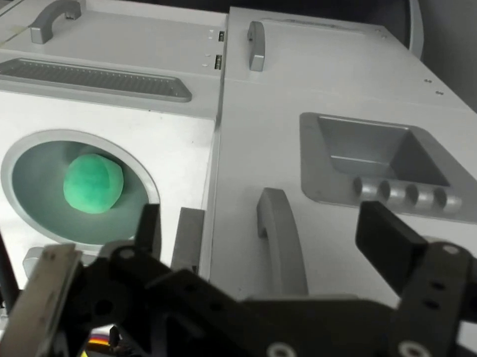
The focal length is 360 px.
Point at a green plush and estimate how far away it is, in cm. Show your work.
Position in the image: (93, 181)
Edges: (66, 172), (120, 195)
Apparent span = sqrt((120 - 66)^2 + (195 - 172)^2) = 59 px
Actual span: about 6.1 cm
Depth = focal length * actual span / apparent span = 360 * 6.1 / 59 = 37.2 cm
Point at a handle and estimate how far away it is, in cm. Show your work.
Position in the image: (276, 219)
Edges: (269, 245), (299, 237)
Apparent span = sqrt((299 - 269)^2 + (245 - 237)^2) = 31 px
Actual span: about 1.5 cm
Depth = focal length * actual span / apparent span = 360 * 1.5 / 31 = 17.4 cm
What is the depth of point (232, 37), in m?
0.48
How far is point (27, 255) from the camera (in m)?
0.43
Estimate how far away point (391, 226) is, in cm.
13.1
